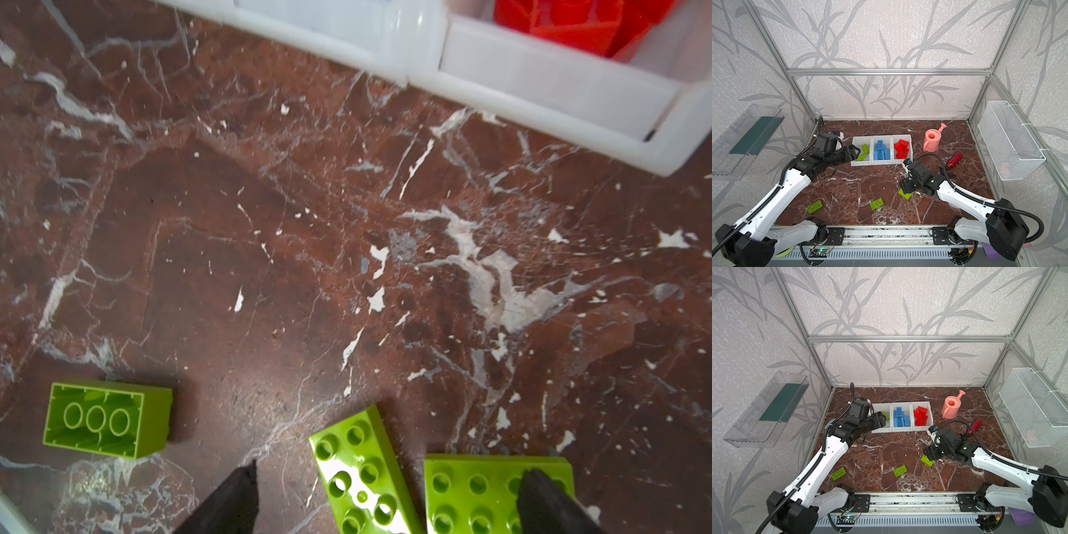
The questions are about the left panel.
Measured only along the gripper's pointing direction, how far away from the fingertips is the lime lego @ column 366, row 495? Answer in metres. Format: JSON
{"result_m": 0.037}
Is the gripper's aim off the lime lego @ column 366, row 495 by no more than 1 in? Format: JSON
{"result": false}
